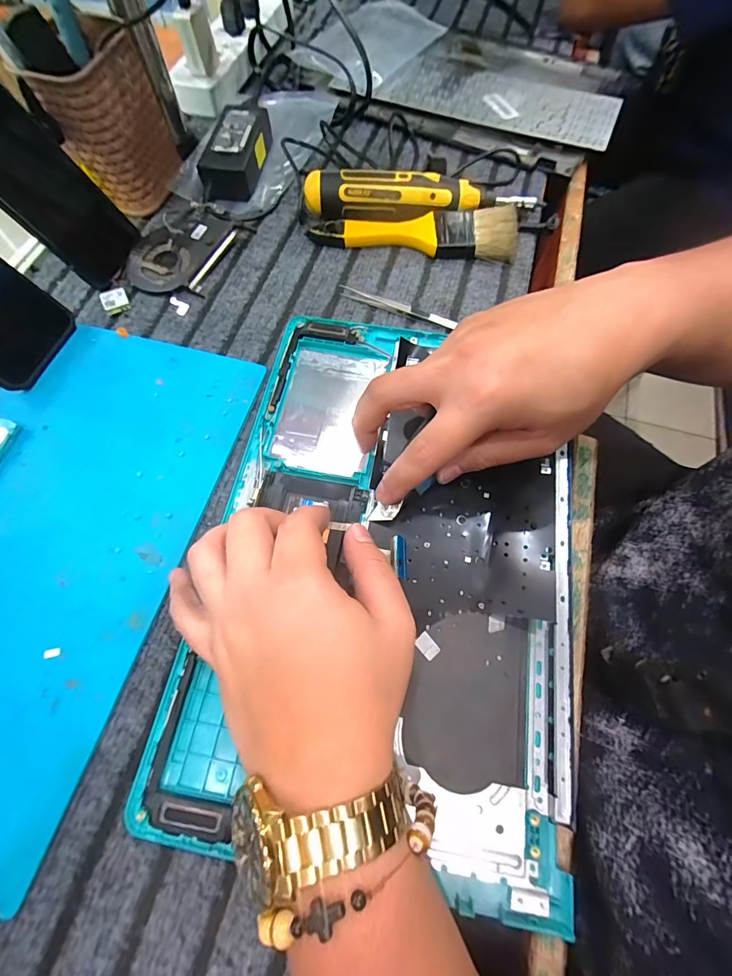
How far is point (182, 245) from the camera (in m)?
0.362
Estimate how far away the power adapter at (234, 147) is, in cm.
40.9
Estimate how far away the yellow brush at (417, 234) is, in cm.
37.5
